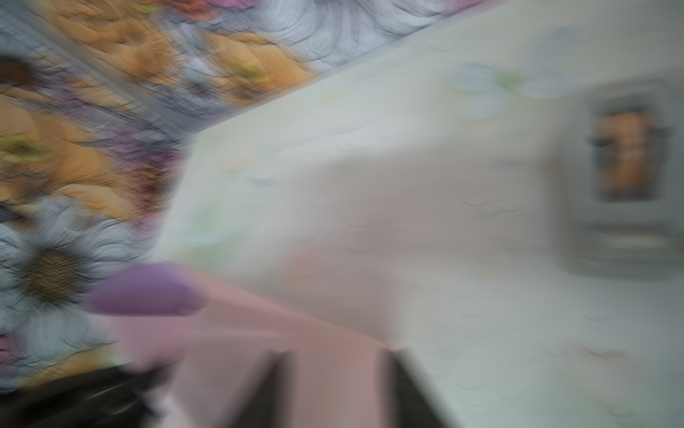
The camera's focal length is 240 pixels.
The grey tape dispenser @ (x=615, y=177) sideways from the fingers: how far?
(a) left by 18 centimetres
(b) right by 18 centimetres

b

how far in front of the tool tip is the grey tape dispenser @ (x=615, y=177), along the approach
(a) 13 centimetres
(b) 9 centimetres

b

